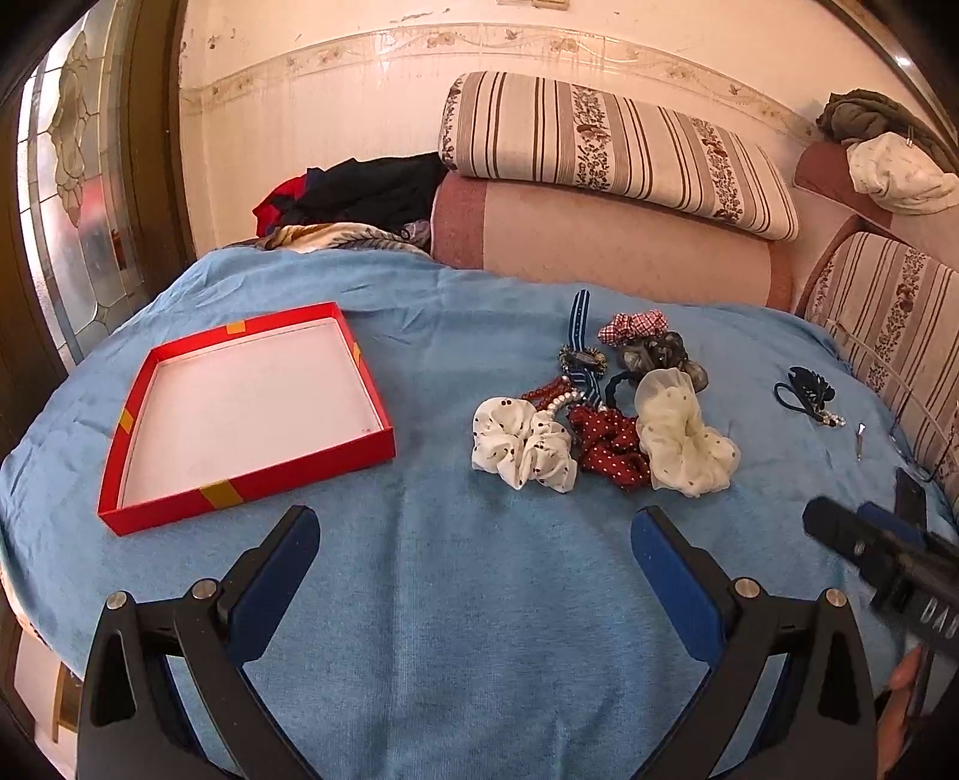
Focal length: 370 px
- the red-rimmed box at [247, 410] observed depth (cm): 29.6
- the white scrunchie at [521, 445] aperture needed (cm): 6.6
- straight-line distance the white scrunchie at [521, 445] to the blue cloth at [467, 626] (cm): 12.4
